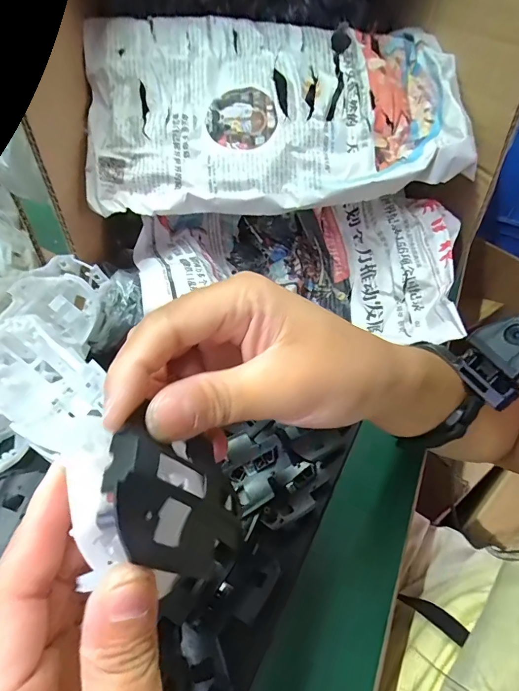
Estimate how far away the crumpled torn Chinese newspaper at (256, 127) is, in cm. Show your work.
Endpoints: (87, 120), (471, 122)
True span ≈ 36.4 cm
Span in pixels = √((471 - 87)² + (122 - 120)²) = 384 px
Focal length ≈ 380 px
Distance from the camera = focal length · true span / span in pixels = 380 · 36.4 / 384 = 36.0 cm
